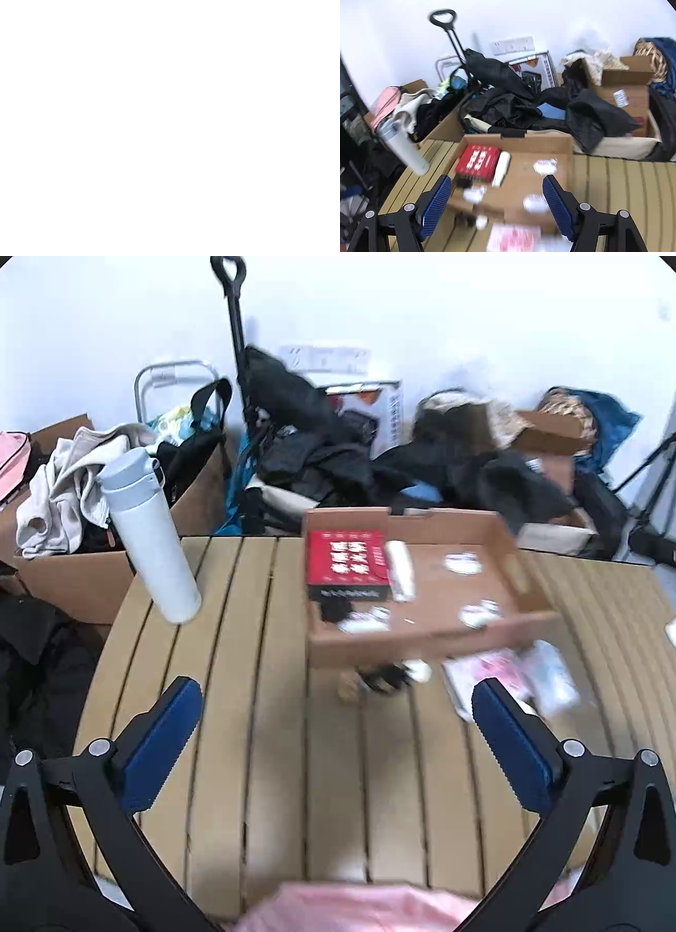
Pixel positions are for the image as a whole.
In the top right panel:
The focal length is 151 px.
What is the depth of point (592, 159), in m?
0.345
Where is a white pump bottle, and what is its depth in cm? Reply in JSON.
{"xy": [501, 171], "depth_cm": 38.2}
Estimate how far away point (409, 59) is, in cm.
101.4
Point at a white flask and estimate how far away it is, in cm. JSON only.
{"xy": [403, 149], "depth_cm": 40.6}
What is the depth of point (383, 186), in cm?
66.9
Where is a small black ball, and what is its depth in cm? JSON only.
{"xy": [463, 183], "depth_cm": 39.4}
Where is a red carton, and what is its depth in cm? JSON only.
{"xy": [479, 160], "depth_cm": 41.6}
